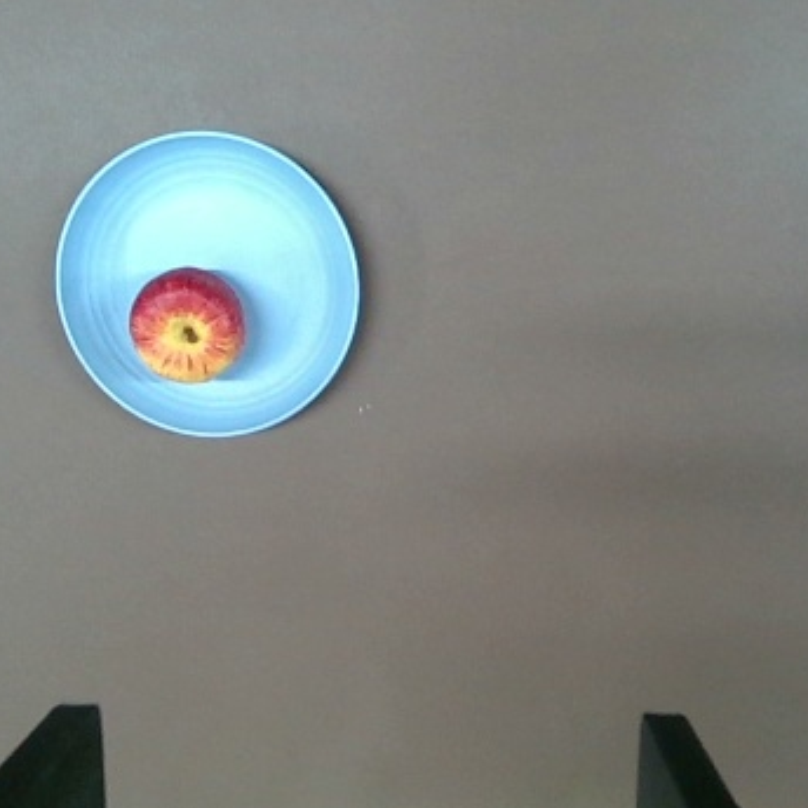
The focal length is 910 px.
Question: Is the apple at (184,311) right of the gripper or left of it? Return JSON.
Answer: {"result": "left"}

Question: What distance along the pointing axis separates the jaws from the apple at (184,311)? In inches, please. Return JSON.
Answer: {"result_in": 15.8}

